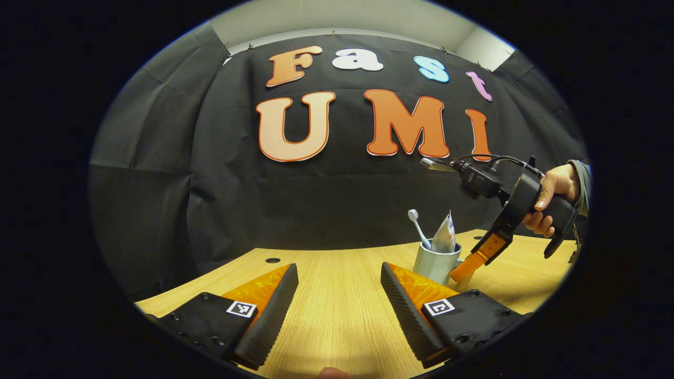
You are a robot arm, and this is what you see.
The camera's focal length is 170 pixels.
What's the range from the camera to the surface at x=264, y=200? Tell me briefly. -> About 661 millimetres.
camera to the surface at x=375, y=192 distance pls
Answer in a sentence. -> Its depth is about 665 millimetres.
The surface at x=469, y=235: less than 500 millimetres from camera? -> Nope
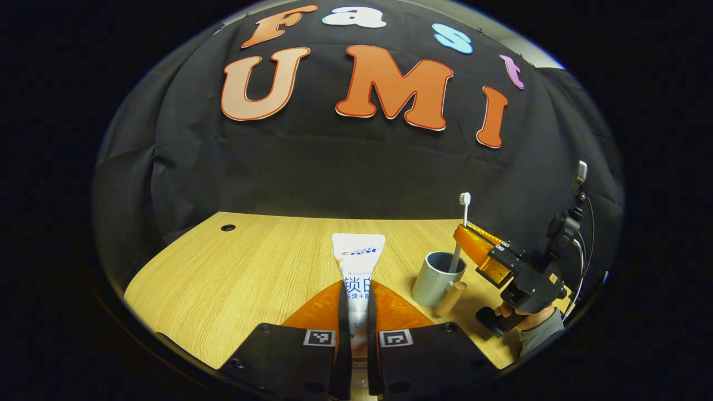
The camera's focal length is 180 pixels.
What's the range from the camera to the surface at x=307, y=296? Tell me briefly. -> About 328 millimetres.
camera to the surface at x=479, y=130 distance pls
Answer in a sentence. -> Its depth is about 538 millimetres.
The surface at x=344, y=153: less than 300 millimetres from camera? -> Nope
